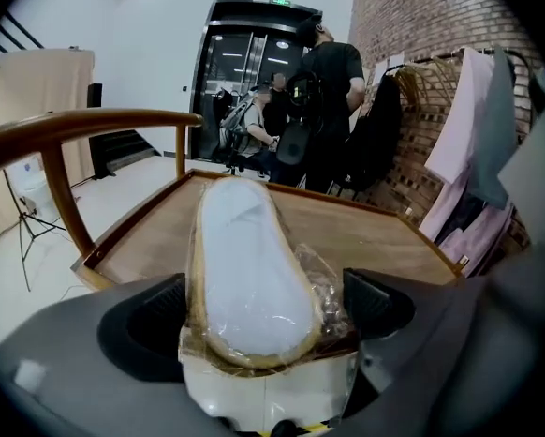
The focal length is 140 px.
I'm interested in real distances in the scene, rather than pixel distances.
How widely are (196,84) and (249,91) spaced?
164.2 centimetres

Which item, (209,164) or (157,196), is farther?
(209,164)

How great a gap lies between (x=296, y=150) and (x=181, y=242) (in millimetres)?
748

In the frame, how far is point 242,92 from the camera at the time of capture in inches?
74.39

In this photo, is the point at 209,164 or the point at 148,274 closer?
the point at 148,274

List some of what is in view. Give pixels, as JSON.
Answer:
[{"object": "slipper", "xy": [243, 271]}]

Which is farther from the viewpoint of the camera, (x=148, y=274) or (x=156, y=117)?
(x=156, y=117)

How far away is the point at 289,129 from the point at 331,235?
71.8 cm

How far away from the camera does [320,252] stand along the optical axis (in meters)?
0.19

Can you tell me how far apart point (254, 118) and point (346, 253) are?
1314mm

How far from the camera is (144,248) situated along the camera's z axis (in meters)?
0.12

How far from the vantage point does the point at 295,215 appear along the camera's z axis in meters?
0.26

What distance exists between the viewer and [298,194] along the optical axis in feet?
1.09

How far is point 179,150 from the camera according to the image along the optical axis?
0.778 ft

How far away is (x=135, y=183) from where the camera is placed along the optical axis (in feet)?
4.36

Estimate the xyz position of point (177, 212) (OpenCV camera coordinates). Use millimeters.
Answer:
(-140, -7, 184)

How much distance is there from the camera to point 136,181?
1.37 meters

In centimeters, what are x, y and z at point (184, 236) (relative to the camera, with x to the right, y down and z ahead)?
(-10.6, 2.4, 15.4)
